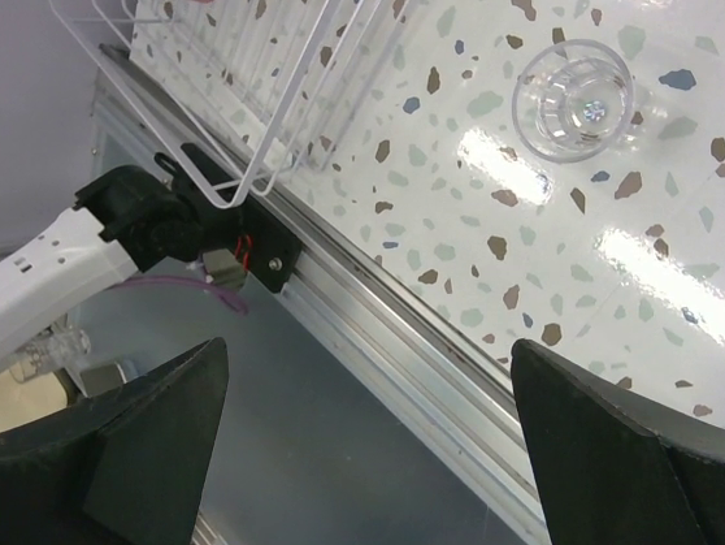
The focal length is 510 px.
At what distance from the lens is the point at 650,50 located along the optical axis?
308mm

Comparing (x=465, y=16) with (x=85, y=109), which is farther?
(x=85, y=109)

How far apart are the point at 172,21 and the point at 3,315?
1.170 ft

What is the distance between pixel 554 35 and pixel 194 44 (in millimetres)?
383

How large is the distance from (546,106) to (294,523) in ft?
1.79

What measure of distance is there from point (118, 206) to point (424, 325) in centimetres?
28.5

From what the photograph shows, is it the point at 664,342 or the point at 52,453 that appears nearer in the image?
the point at 52,453

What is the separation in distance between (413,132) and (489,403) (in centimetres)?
23.4

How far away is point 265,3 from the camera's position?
1.580 ft

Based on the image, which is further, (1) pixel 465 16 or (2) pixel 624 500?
(1) pixel 465 16

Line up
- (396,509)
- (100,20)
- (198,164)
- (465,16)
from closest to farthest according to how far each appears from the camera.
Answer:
(465,16)
(396,509)
(198,164)
(100,20)

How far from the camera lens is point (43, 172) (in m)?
0.69

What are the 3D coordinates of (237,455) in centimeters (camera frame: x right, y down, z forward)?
(-16.5, 24.1, 66.7)

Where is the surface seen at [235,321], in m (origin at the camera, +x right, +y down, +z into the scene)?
(-0.150, 0.059, 0.608)

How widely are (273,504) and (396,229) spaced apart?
1.341 ft

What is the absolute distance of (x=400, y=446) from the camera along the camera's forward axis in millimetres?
493

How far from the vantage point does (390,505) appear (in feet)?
1.70

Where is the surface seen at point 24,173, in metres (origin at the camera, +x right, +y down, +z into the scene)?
(-0.444, -0.129, 0.676)

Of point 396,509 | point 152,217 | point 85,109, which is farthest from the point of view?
point 85,109

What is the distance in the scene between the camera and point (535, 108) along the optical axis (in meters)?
0.35

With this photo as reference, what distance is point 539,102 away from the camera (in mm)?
353

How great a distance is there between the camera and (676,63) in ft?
0.99

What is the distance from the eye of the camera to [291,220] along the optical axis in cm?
51.9
